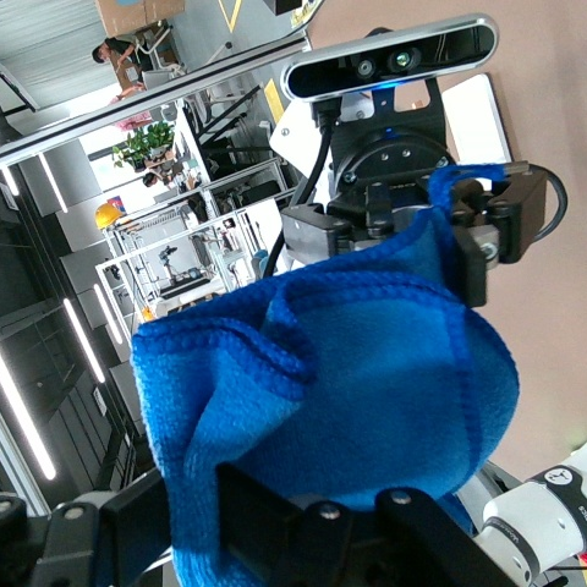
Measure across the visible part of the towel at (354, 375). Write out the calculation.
True size ≈ 10.0 cm
Edges: (158, 468), (480, 316)
Apparent size = √((480 - 158)² + (468 - 316)²) = 356 px
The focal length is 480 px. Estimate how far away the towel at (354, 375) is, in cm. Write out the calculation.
Depth = focal length · true size / apparent size = 480 · 10.0 / 356 = 13.5 cm
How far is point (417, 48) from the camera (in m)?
0.224
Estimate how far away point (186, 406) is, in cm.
12.1
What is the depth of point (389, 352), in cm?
13.2
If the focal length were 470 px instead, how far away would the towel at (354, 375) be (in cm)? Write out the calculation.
Depth = focal length · true size / apparent size = 470 · 10.0 / 356 = 13.2 cm
